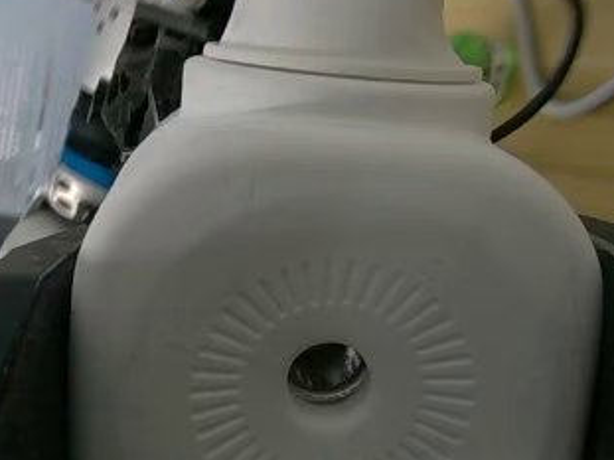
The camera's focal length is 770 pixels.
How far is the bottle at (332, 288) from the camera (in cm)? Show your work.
Real size ≈ 5.4 cm
Opposite edges: (76, 274), (599, 303)
Apparent size = √((599 - 76)² + (303 - 274)²) = 524 px
Distance from the camera = focal length × real size / apparent size = 770 × 5.4 / 524 = 7.9 cm
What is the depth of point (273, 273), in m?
0.078
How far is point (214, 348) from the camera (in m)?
0.079
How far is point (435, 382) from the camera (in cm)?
8.1
